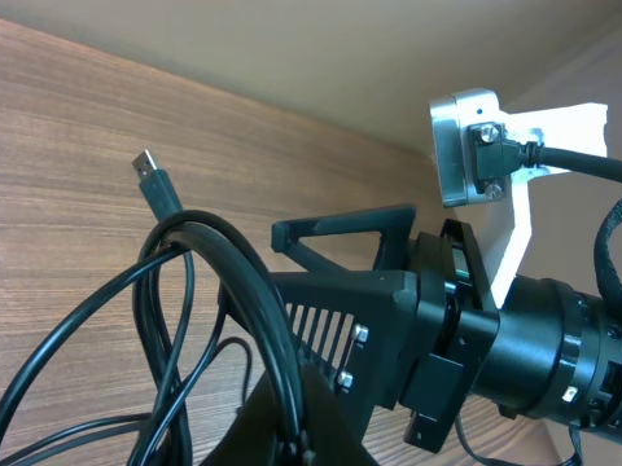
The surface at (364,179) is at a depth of 83.7 cm.
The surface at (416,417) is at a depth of 15.7 cm.
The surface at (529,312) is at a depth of 16.5 cm.
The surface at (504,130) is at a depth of 14.5 cm.
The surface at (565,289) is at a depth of 17.6 cm.
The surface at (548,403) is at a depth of 16.5 cm.
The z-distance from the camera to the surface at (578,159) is 13.5 cm.
